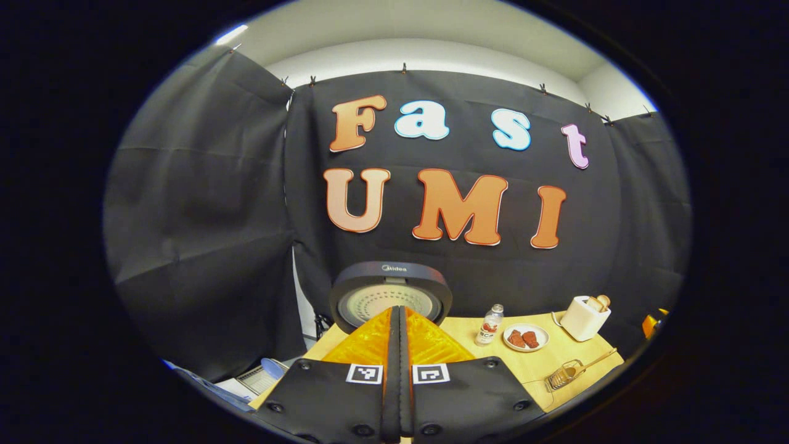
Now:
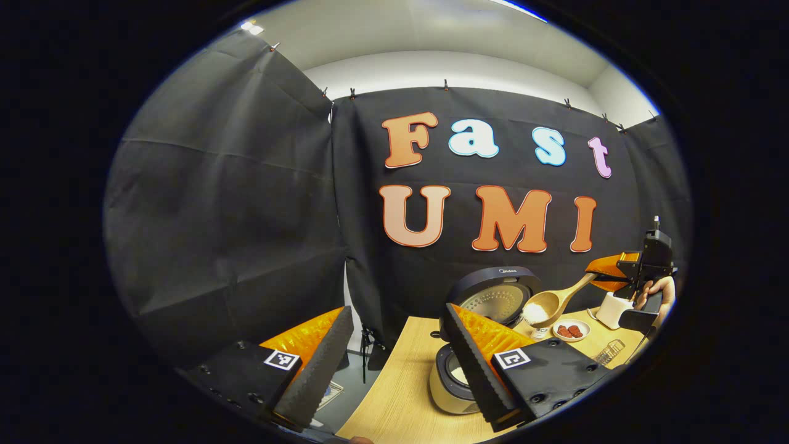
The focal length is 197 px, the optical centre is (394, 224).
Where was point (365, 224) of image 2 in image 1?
[314, 208]
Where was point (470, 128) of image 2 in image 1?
[420, 110]
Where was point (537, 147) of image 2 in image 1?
[496, 129]
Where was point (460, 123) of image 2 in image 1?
[411, 105]
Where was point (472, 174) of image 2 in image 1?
[417, 157]
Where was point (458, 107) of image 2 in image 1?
[412, 89]
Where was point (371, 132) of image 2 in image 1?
[322, 117]
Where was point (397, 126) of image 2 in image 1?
[346, 110]
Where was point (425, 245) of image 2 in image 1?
[364, 231]
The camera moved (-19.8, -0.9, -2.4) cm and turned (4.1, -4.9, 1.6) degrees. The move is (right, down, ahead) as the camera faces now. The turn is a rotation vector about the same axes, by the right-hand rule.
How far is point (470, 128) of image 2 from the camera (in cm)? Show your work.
In image 1: (420, 110)
Lens distortion: too large to triangulate
Estimated depth ≈ 79.7 cm
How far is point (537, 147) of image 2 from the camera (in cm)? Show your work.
In image 1: (496, 129)
Lens distortion: too large to triangulate
Estimated depth ≈ 69.1 cm
